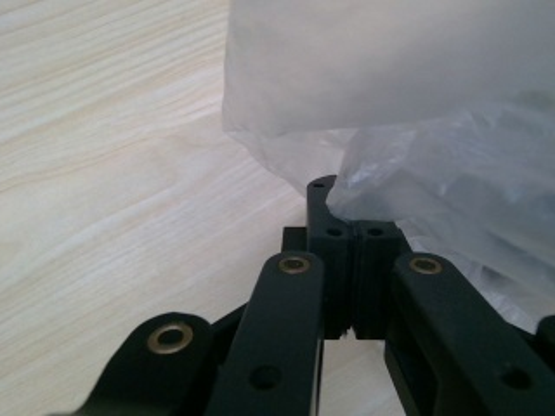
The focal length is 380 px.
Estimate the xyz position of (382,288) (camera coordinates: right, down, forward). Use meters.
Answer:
(0.024, 0.018, 0.082)

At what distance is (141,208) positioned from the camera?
17.3cm

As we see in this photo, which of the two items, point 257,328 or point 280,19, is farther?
point 280,19

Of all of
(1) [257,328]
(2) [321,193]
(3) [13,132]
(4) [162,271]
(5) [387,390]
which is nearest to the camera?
(1) [257,328]

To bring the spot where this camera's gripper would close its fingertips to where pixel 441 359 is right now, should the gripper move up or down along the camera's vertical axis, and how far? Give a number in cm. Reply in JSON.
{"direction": "down", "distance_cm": 2.1}

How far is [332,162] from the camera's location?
16.8 centimetres

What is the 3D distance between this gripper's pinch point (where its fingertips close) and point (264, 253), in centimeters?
6.1

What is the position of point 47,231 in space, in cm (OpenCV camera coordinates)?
(-10.0, 1.0, 17.3)

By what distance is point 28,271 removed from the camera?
0.17 m

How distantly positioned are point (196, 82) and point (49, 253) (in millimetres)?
103

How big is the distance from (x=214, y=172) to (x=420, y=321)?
0.431 ft

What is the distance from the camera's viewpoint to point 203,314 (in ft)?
0.51

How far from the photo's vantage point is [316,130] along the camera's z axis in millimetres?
177

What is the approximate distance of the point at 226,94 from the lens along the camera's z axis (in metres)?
0.19

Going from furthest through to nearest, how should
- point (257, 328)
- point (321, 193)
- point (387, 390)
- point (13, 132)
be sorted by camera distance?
1. point (13, 132)
2. point (387, 390)
3. point (321, 193)
4. point (257, 328)

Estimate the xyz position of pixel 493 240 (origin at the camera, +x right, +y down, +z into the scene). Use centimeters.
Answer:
(9.4, 1.4, 15.5)

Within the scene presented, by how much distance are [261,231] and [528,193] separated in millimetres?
120

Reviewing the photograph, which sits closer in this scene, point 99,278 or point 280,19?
point 99,278

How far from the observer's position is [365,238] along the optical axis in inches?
3.27

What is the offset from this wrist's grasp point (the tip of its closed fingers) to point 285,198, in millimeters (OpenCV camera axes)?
(-16, -6, 60)

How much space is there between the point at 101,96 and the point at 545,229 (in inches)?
8.55

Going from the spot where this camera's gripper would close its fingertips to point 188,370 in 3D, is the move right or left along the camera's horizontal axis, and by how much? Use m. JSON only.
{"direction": "left", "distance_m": 0.033}

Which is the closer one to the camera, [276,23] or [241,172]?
[241,172]

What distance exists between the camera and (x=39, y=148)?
0.613ft

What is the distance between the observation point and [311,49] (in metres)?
0.19

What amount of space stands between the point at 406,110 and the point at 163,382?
16.5cm

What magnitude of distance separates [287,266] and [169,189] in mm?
110
